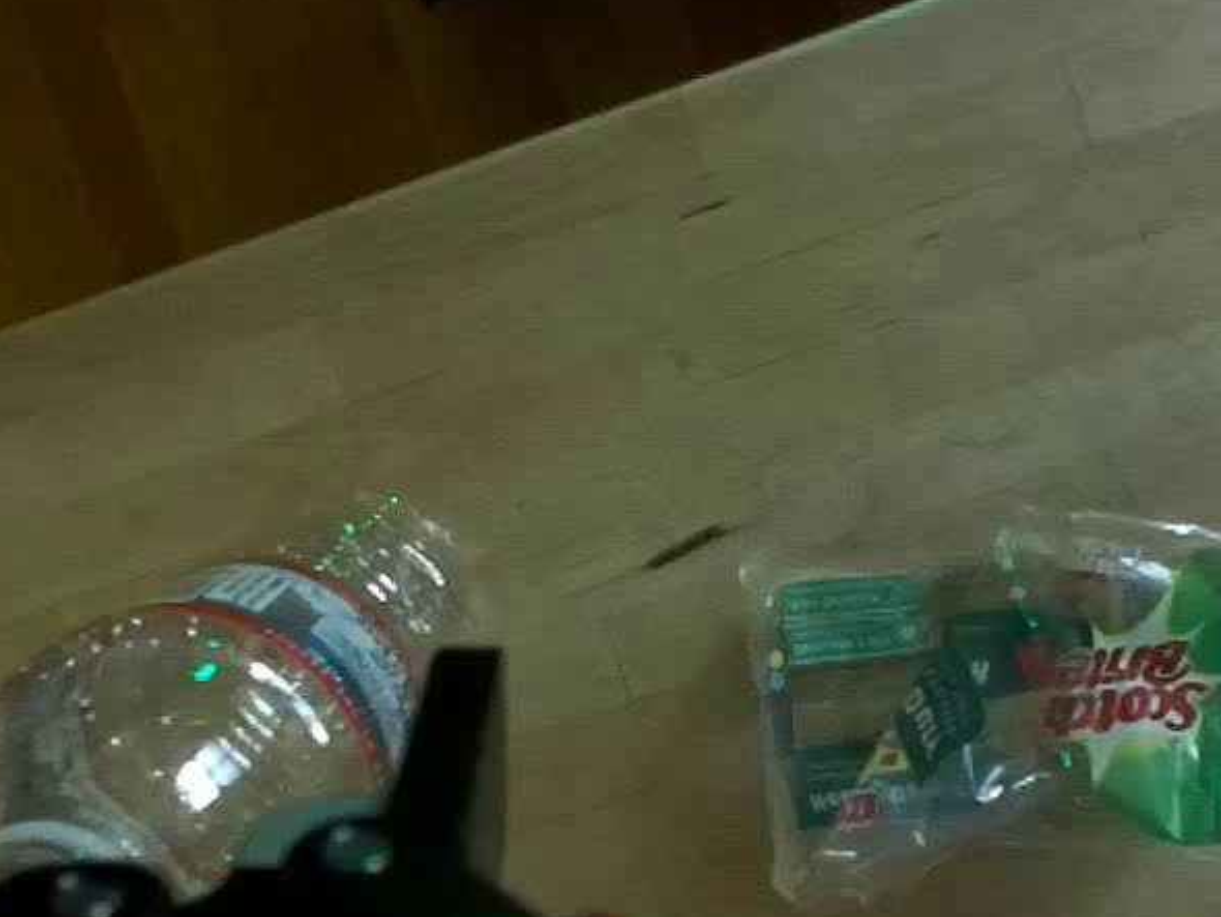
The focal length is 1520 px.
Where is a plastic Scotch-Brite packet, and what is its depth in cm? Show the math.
Location: (1000, 698)
Edges: (992, 526), (1034, 815)
Span in pixels = sqrt((1034 - 992)^2 + (815 - 526)^2) = 292 px
Actual span: about 7.0 cm
Distance = focal length * actual span / span in pixels = 1520 * 7.0 / 292 = 36.4 cm
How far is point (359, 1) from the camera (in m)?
1.208
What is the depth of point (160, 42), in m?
1.228
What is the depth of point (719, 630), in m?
0.378
